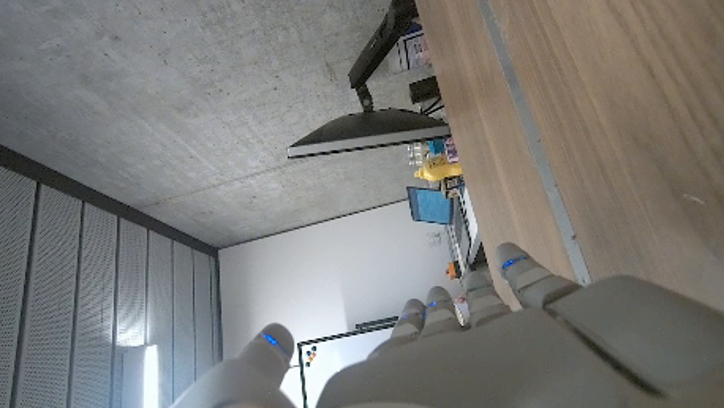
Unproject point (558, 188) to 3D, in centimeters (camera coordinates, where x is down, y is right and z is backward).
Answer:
(-0.8, 12.4, -23.0)

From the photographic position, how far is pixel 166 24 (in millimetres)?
1068

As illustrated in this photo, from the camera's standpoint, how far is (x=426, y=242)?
234.2 centimetres

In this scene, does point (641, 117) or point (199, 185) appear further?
point (199, 185)

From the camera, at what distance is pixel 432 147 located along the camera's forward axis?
4.276ft

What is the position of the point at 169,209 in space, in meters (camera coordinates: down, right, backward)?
(0.034, -1.101, -1.973)

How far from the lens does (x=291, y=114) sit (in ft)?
4.931

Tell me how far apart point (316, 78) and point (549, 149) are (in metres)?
1.231

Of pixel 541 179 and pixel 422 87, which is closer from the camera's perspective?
pixel 541 179

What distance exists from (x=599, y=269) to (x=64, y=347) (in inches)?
71.40

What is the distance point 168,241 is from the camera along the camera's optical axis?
6.834 feet

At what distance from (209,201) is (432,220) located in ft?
4.126

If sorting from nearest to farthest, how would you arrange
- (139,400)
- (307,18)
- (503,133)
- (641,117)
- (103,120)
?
(641,117) → (503,133) → (307,18) → (103,120) → (139,400)

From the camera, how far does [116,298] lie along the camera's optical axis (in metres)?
1.618

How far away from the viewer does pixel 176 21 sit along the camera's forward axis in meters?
1.066

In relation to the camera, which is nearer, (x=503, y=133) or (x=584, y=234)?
(x=584, y=234)

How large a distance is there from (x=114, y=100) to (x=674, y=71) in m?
1.534

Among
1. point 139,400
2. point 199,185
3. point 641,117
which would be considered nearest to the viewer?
point 641,117

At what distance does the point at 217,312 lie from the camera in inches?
92.53

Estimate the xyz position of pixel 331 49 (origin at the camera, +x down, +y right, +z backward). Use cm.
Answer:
(-48.0, -10.9, -126.2)

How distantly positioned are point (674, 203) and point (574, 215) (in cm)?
7.9

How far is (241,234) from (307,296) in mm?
631

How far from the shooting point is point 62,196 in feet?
4.964
